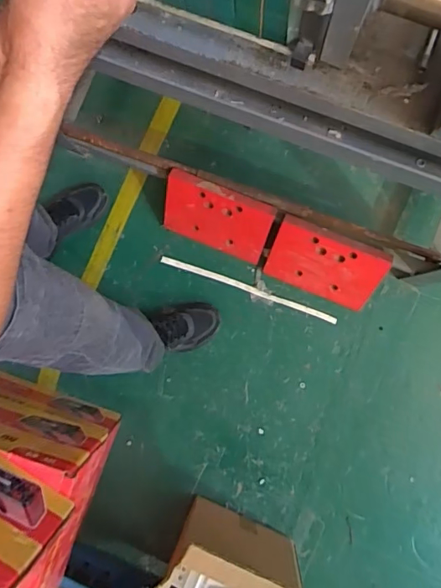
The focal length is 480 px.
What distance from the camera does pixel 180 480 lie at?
1.298 metres

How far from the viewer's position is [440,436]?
1222mm

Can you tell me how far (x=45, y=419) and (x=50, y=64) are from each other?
0.893 m

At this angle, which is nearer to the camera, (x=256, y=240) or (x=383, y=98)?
(x=383, y=98)

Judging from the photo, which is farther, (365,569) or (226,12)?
(365,569)

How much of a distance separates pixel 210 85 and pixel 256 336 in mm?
779

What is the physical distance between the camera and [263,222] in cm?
114.5

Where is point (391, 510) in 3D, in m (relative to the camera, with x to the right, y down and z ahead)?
(0.413, 0.516, 1.208)

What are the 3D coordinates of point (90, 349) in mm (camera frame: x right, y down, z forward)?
(-219, 92, 836)

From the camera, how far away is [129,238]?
1330mm

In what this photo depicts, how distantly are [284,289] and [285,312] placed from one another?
0.062 meters

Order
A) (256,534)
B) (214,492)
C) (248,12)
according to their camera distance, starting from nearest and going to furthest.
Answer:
(248,12)
(256,534)
(214,492)

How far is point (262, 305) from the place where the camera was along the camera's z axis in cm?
128.9

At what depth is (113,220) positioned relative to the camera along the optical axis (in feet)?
4.350

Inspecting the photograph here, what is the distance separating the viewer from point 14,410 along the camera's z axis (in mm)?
1041

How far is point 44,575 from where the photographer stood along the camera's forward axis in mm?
848

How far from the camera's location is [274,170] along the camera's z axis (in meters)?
1.324

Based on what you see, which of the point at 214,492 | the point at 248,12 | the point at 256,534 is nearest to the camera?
the point at 248,12

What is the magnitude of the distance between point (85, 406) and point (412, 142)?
1.048 meters

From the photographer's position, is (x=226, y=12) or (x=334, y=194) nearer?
(x=226, y=12)

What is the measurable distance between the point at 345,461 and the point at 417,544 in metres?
0.244

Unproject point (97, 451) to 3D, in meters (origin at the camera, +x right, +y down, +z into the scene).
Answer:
(-0.237, 0.301, 0.975)

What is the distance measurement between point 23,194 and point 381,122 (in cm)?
40.3
